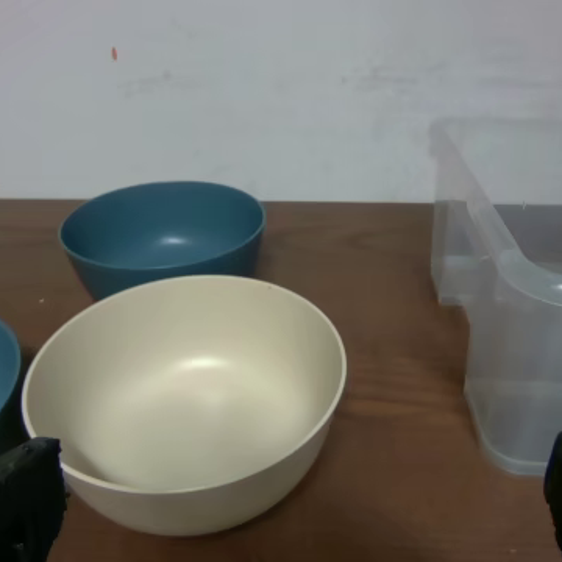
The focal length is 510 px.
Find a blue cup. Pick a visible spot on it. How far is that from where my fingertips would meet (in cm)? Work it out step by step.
Where the fingertips would meet: pixel (289, 461), depth ~ 9.5 cm
Blue cup: pixel (172, 228), depth ~ 49.4 cm
Ahead = object depth - fingertip depth = 49.4 - 9.5 = 39.9 cm
Right of the fingertips ~ -11.8 cm
Down from the fingertips ~ -8.6 cm
Total distance = sqrt(ahead**2 + right**2 + down**2) = sqrt(39.9**2 + (-11.8)**2 + (-8.6)**2) = 42.5 cm
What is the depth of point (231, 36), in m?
0.524
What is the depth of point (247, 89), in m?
0.552
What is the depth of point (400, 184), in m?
0.607
